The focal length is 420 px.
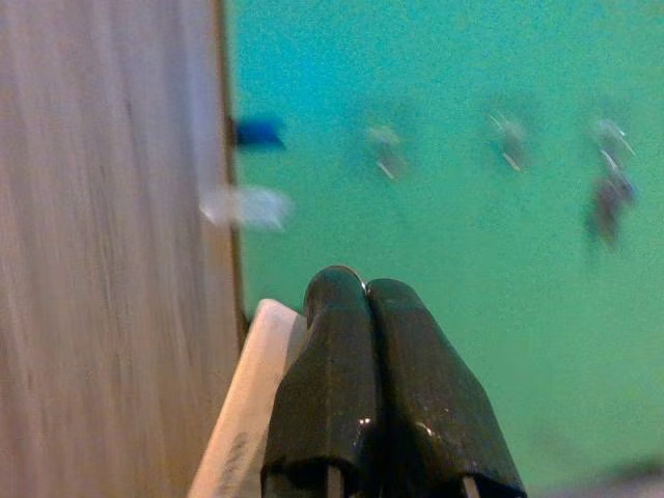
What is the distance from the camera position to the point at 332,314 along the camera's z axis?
0.074 meters

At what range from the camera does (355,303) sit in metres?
0.079

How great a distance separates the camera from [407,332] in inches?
2.73

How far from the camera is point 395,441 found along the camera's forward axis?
60 millimetres

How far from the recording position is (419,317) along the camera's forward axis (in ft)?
0.245

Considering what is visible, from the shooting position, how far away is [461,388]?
0.203 ft

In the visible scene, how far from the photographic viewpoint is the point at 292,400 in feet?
0.202
